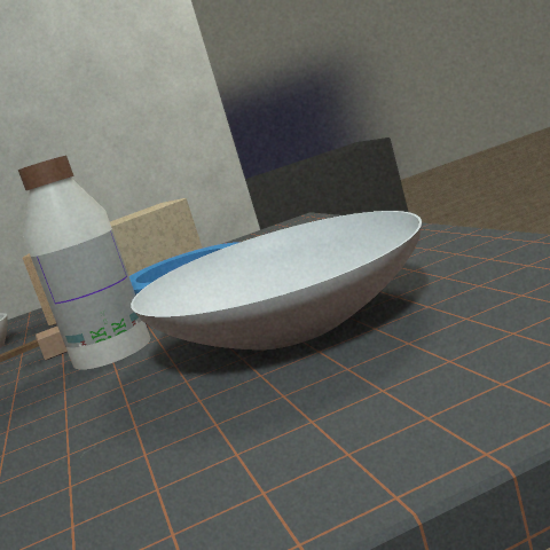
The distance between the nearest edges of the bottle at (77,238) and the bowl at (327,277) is 0.02 meters.
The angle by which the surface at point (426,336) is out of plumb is 90°.
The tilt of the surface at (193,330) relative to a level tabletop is 52°.
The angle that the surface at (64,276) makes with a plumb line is 0°.
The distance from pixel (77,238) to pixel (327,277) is 0.15 meters.
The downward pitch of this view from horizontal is 13°.
